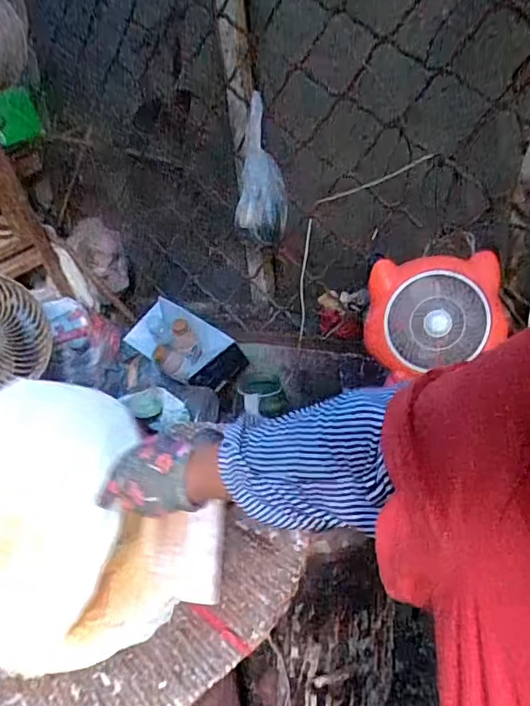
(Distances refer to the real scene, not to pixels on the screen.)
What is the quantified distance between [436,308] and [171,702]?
28.91 inches

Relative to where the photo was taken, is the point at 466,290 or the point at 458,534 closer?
the point at 458,534

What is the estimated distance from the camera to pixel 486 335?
3.136 feet

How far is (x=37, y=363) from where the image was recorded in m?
0.933

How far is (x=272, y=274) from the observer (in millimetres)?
1424

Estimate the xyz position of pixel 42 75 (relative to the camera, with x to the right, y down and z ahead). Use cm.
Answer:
(-68.6, -85.5, 157.9)

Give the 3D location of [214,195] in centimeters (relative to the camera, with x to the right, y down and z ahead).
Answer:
(-12.7, -40.0, 130.3)

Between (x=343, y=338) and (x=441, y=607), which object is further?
(x=343, y=338)

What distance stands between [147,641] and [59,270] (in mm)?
1226

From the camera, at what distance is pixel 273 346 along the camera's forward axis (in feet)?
4.488

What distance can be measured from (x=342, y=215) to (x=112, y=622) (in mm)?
898

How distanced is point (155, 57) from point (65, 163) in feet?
2.120

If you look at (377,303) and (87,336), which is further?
(87,336)

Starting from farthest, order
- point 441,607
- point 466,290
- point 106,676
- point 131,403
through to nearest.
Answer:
point 131,403 → point 466,290 → point 106,676 → point 441,607

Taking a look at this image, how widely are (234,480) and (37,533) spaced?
0.275 meters

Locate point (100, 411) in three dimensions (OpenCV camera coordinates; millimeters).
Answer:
(-206, 74, 642)

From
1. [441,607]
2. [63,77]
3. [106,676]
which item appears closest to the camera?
[441,607]

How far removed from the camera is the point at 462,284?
3.152 feet

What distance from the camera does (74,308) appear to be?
135.7 cm

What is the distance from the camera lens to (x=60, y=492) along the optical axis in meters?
0.597

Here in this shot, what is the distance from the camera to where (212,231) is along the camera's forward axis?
137.0cm

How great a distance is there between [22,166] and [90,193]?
0.255m

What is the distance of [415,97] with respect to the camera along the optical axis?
1115mm
